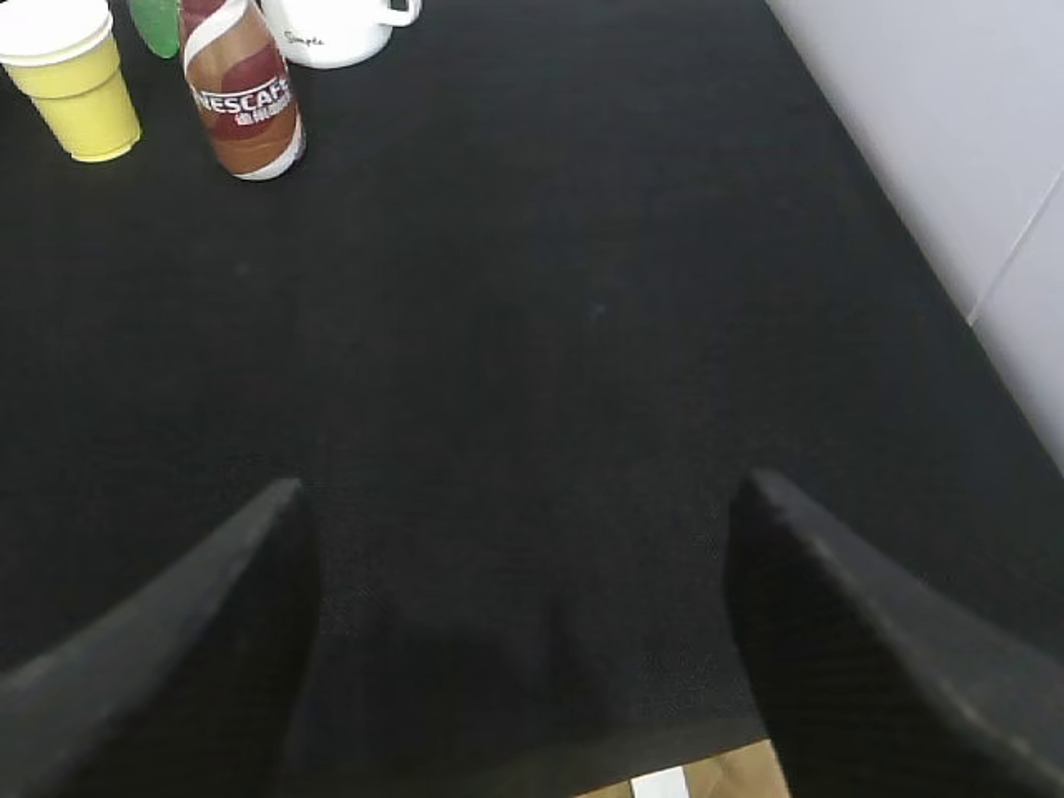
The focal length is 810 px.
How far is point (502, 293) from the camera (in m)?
0.443
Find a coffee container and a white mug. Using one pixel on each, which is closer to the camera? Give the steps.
Coffee container: at (230, 57), depth ~ 43.5 cm
White mug: at (323, 34), depth ~ 54.4 cm
Compare the depths: 43.5 < 54.4
Answer: coffee container
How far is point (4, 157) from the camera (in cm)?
52.6
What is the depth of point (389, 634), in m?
0.339
